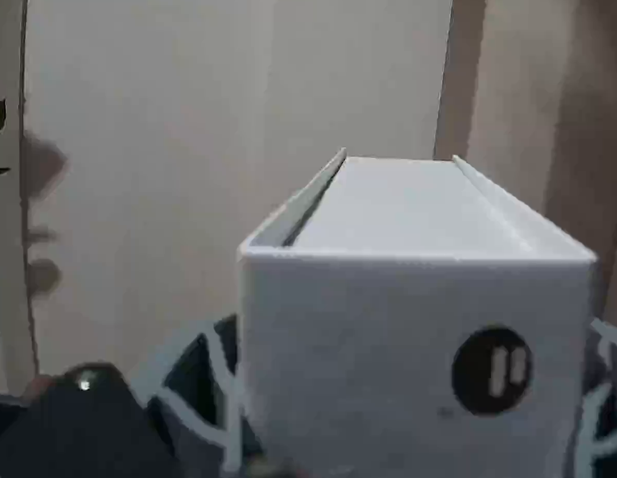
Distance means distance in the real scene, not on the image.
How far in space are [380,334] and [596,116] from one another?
1.82 meters

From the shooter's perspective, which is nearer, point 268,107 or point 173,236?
point 268,107

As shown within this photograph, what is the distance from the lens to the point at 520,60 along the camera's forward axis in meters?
1.51

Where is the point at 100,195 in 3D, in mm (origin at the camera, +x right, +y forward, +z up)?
(-677, 1703, 133)

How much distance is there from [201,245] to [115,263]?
30.1 cm

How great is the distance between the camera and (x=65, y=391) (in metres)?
0.08

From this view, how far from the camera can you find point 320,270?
7.5 centimetres

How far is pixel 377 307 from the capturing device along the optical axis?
74 millimetres

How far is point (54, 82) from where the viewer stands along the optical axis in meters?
1.59

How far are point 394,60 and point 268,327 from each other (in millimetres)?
1386

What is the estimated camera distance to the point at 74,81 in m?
1.58

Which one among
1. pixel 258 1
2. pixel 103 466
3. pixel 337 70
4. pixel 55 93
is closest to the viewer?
pixel 103 466

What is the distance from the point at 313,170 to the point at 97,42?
785 mm

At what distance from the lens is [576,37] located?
147.3 cm

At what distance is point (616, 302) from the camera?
1.70 metres

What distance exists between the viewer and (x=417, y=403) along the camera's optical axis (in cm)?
7.6

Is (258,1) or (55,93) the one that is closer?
(258,1)

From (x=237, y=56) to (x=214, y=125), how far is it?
8.99 inches

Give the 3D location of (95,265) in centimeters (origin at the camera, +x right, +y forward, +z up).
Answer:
(-71.3, 178.2, -9.4)

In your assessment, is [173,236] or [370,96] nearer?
[370,96]

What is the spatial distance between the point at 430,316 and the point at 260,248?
0.087ft

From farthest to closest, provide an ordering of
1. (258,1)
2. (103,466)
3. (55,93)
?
1. (55,93)
2. (258,1)
3. (103,466)

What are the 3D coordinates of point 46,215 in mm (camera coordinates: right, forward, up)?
(-867, 1733, 66)
